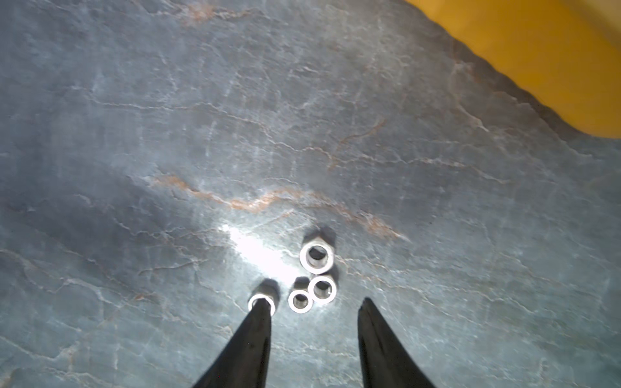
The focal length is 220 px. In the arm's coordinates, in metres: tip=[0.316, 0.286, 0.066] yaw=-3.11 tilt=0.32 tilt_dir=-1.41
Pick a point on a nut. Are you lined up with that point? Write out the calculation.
Nut: at (318, 251)
Spot straight below the gripper: (316, 258)
Error right in the image ≈ 0.001 m
Error up in the image ≈ 0.004 m
Image right, in the arm's axes = (cos(yaw), sin(yaw)) = (cos(-3.11), sin(-3.11)) = (-1.000, -0.032)
Image up, in the arm's axes = (-sin(yaw), cos(yaw)) = (0.032, -1.000)
Move = error right * image right + error up * image up = 0.001 * (-1.000, -0.032) + 0.004 * (0.032, -1.000) = (-0.001, -0.004) m
New position = tip + move = (0.316, 0.286) + (-0.001, -0.004) = (0.315, 0.282) m
Length of the move = sqrt((-0.001)^2 + (-0.004)^2) = 0.004 m
Lined up (within 0.02 m)? 0.004 < 0.02, so yes
